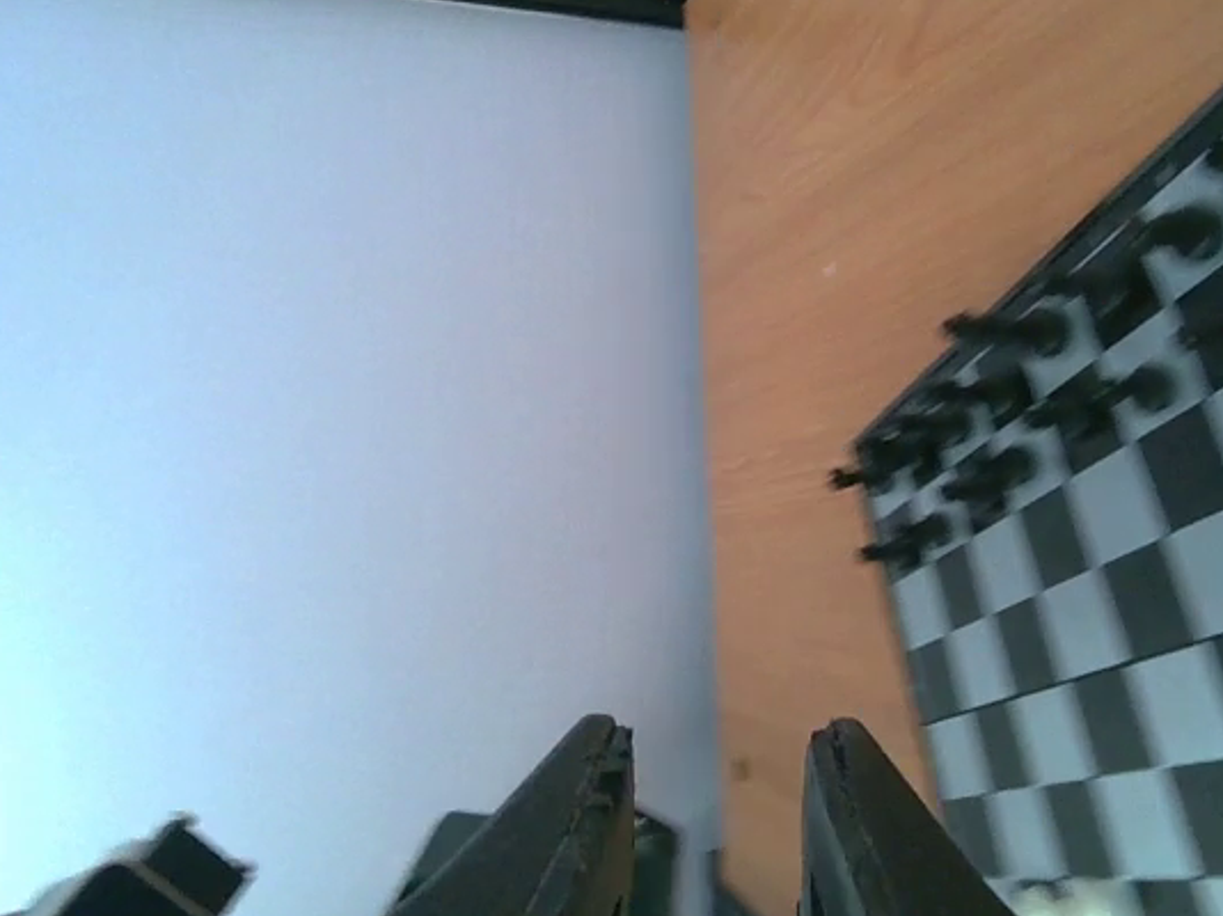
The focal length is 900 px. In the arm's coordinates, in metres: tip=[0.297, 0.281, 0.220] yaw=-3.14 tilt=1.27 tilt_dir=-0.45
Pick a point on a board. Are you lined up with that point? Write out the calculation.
Board: pixel (1182, 701)
Spot straight below the gripper: right of the image
Gap right in the image ≈ -0.119 m
Gap up in the image ≈ -0.053 m
Image right, in the arm's axes = (cos(yaw), sin(yaw)) = (cos(-3.14), sin(-3.14)) = (-1.000, -0.002)
Image up, in the arm's axes = (-sin(yaw), cos(yaw)) = (0.002, -1.000)
Move = gap right × image right + gap up × image up = -0.119 × (-1.000, -0.002) + (-0.053) × (0.002, -1.000) = (0.119, 0.053) m
Goal = tip + move = (0.297, 0.281) + (0.119, 0.053) = (0.416, 0.334) m
Distance to move = √(0.119² + 0.053²) = 0.130 m
Lined up (within 0.02 m)? 0.130 ≥ 0.02, so no
